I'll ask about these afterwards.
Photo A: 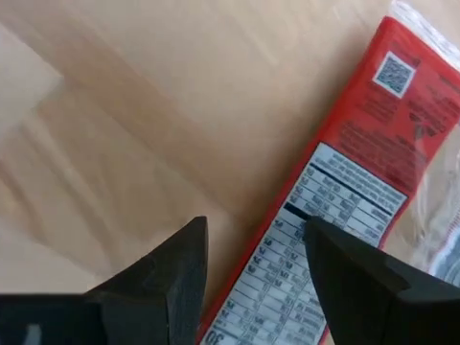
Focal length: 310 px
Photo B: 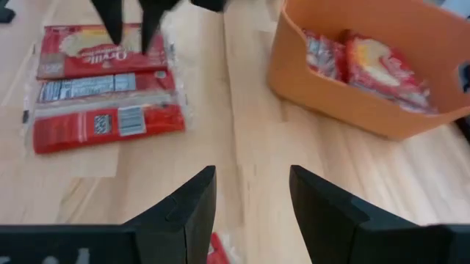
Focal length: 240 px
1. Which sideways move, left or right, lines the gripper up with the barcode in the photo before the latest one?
right
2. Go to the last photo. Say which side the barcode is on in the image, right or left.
left
